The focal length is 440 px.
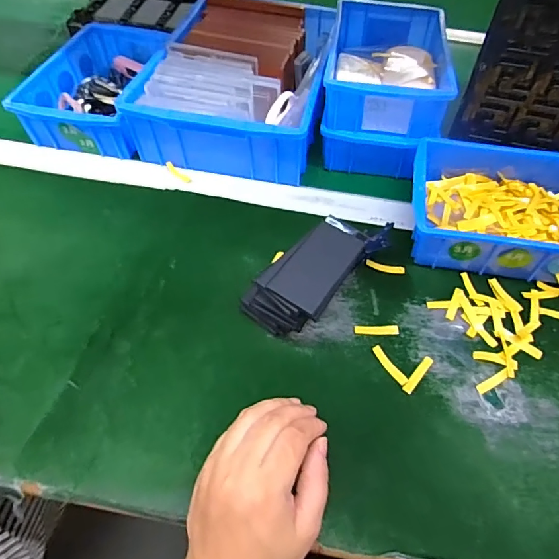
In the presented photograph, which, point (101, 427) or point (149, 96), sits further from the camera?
point (149, 96)

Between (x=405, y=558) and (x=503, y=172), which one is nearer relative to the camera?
(x=405, y=558)

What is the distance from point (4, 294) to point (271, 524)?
320 mm

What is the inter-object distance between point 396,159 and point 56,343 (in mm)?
377

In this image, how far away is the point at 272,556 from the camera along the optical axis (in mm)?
264

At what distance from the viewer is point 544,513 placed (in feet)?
1.00

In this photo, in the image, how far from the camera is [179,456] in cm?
34.3

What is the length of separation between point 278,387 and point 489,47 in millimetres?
342

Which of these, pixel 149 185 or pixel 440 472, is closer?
pixel 440 472

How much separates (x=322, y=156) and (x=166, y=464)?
0.35m

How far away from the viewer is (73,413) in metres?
0.36

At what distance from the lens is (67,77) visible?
0.57m

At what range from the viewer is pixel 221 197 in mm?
491

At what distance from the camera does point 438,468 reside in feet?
1.07

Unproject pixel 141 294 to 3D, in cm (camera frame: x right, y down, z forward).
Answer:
(-12.4, 1.2, 42.0)

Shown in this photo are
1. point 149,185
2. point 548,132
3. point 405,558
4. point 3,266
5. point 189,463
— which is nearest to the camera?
point 405,558

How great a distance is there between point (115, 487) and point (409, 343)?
0.820ft

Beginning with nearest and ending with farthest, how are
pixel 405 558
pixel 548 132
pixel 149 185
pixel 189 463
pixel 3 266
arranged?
pixel 405 558
pixel 189 463
pixel 548 132
pixel 3 266
pixel 149 185

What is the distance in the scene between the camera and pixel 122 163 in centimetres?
51.9

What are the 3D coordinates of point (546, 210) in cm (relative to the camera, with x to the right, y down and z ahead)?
(27.4, -7.1, 42.3)

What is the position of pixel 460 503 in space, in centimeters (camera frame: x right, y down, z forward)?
(13.0, 15.9, 31.6)

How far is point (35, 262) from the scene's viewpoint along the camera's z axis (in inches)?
17.59

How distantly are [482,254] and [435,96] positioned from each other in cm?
16.0
